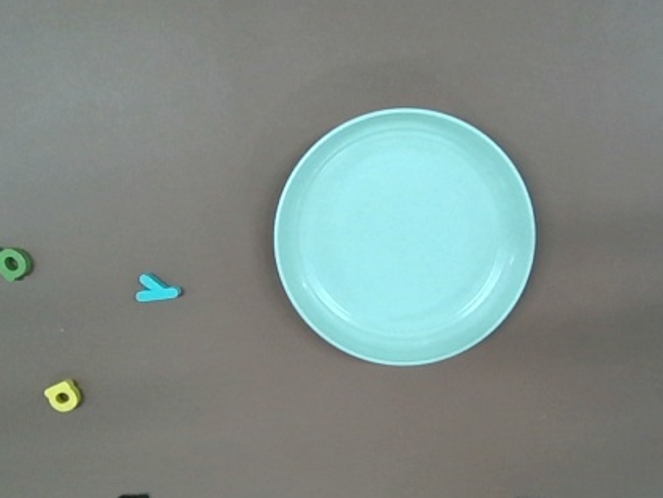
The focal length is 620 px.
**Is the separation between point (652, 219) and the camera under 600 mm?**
Yes

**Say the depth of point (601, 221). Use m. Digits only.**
0.474

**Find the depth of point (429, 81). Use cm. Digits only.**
46.6

